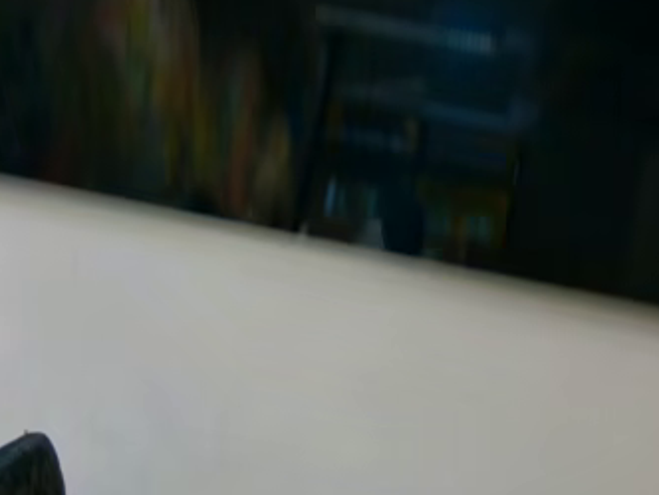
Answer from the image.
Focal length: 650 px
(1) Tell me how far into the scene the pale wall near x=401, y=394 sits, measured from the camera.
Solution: 63.3 cm
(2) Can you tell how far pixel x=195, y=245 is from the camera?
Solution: 66.3 cm
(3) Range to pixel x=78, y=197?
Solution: 67.9 cm
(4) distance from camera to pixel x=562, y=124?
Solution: 60.8 cm
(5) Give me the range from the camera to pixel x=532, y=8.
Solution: 61.1 cm
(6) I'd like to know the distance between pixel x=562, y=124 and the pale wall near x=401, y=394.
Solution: 30.6 cm
